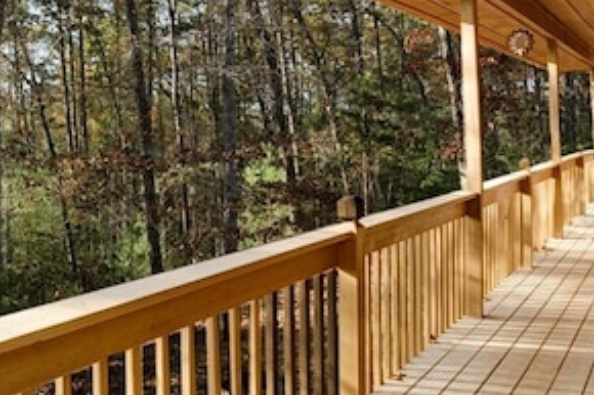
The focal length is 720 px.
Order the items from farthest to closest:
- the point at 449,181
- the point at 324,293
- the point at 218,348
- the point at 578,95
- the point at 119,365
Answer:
the point at 578,95, the point at 449,181, the point at 119,365, the point at 324,293, the point at 218,348

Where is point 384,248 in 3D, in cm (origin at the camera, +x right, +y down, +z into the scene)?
(44, 26, 385)

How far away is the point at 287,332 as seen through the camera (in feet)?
10.3

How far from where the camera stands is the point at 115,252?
1321cm

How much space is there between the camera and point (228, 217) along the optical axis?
521 inches

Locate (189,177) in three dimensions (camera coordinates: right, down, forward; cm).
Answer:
(-206, -40, 1353)

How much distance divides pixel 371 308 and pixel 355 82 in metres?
14.6

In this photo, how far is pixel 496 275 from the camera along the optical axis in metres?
6.39

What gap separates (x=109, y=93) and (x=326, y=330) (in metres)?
12.0

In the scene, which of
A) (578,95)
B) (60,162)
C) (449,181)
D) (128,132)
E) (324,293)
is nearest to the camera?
(324,293)

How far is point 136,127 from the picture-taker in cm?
1457

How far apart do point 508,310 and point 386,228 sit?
2341 millimetres

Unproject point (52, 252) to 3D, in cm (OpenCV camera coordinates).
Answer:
(-442, 100, 1268)

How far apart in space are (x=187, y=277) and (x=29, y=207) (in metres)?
11.3

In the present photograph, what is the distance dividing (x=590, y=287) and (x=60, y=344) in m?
5.67

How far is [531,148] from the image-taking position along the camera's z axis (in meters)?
21.7

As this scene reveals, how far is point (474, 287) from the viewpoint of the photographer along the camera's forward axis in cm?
550

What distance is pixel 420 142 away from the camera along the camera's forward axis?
18261 mm

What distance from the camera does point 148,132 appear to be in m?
12.9

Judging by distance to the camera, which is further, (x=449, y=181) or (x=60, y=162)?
(x=449, y=181)

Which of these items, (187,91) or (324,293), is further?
(187,91)

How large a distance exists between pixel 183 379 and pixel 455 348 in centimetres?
266
